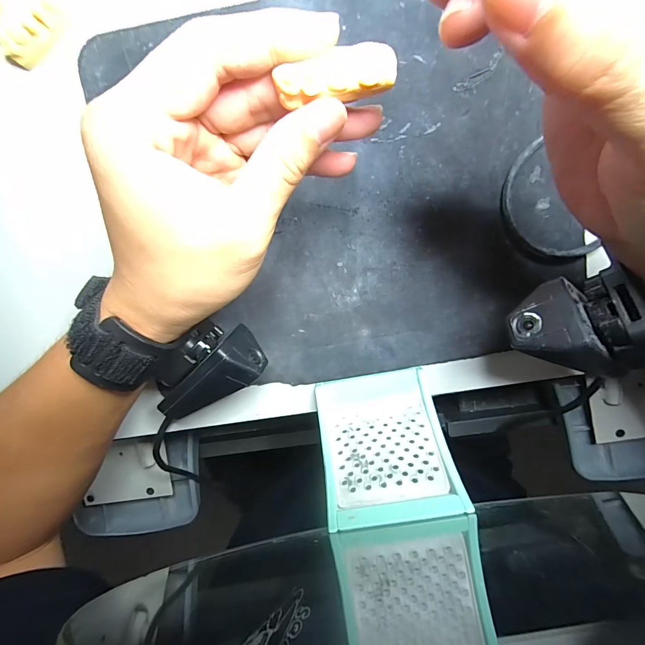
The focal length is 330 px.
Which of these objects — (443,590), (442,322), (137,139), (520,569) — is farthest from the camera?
(520,569)

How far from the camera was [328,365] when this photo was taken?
9.08 inches

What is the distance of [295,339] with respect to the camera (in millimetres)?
229

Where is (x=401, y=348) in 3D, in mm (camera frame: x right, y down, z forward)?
(54, 18, 228)

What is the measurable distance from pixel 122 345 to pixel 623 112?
184 millimetres

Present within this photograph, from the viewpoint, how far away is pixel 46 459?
0.594 feet

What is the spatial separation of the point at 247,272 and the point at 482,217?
6.31 inches

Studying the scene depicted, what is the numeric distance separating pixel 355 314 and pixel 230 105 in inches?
5.49

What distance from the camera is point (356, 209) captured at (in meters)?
0.218

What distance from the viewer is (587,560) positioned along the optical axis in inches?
10.62

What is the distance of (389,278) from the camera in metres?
0.224

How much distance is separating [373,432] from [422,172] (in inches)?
6.71

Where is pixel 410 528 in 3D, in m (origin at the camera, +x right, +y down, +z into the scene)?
(0.048, 0.111, 0.179)

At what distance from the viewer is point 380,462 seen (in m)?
0.201

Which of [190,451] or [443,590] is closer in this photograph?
[443,590]

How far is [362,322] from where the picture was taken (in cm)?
22.8

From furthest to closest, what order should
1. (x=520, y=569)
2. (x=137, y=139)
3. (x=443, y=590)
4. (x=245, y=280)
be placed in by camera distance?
(x=520, y=569), (x=443, y=590), (x=245, y=280), (x=137, y=139)

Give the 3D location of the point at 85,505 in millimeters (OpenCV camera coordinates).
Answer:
(-234, 181, 329)

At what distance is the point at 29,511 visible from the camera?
205 mm

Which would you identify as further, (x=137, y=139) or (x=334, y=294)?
(x=334, y=294)

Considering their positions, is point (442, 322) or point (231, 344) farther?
point (442, 322)

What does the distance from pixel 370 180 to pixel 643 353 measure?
0.540 ft

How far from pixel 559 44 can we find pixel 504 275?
0.569ft
